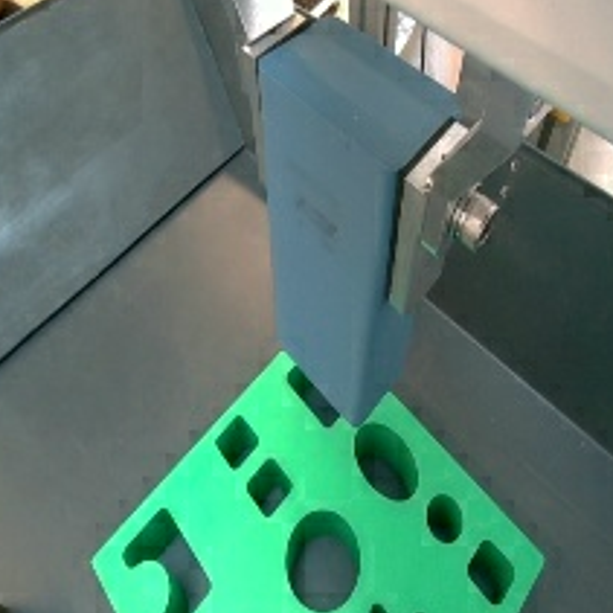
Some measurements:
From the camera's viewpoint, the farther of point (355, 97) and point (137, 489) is point (137, 489).
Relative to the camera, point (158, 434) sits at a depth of 42.0 cm.
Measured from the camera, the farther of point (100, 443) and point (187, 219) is point (187, 219).
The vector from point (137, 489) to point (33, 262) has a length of 22.2 cm.
